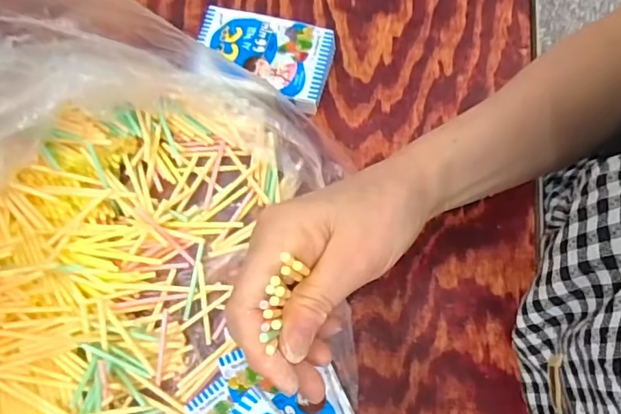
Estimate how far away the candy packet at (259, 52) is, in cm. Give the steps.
Edges: (199, 30), (328, 74)
True span ≈ 11.4 cm
Apparent span = √((328 − 199)² + (74 − 30)²) = 136 px
Focal length ≈ 530 px
Distance = focal length × true span / apparent span = 530 × 11.4 / 136 = 44.4 cm
